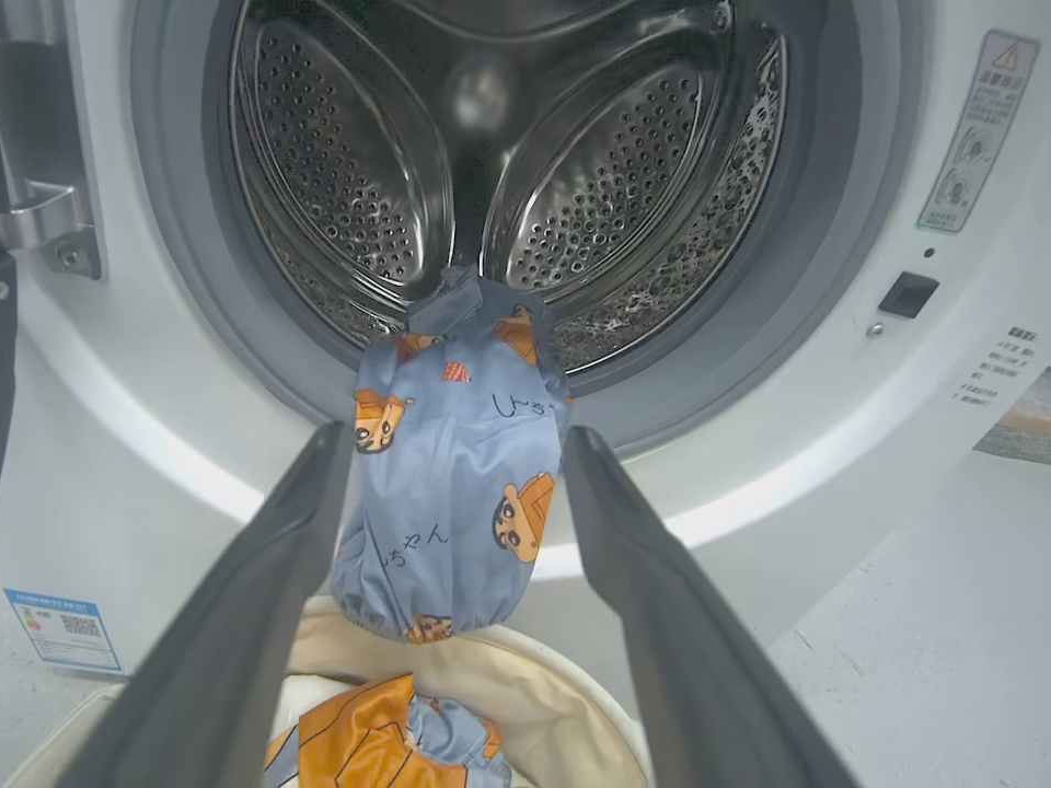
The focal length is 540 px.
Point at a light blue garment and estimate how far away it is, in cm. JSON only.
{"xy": [461, 384], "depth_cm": 32.8}
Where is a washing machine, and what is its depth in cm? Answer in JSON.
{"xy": [821, 198], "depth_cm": 25.0}
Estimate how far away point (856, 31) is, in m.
0.199
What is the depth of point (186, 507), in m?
0.321
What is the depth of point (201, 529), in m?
0.332
